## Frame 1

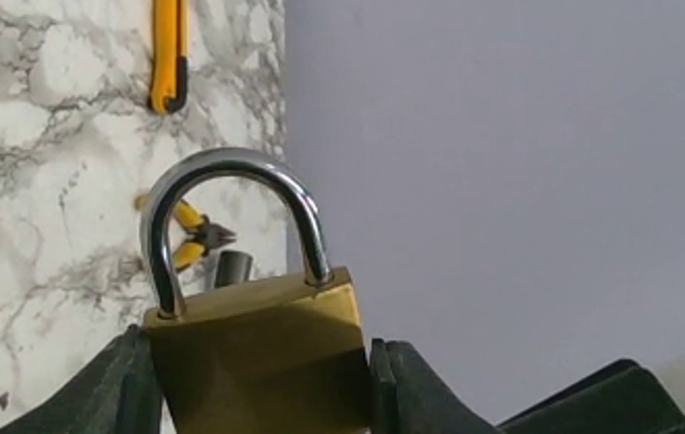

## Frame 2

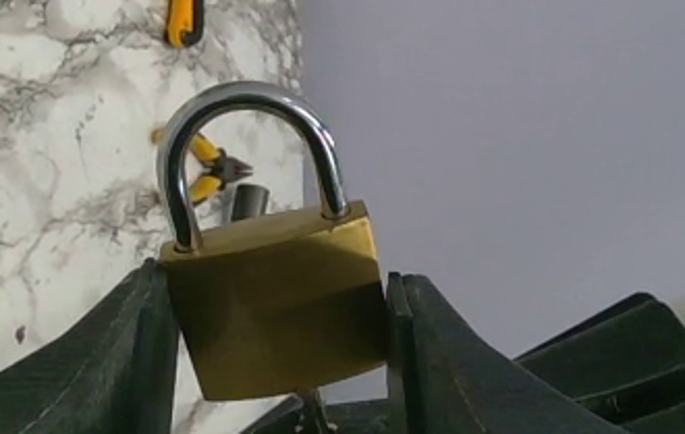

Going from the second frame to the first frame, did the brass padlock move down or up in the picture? down
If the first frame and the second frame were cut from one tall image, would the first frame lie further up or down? up
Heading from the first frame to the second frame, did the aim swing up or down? down
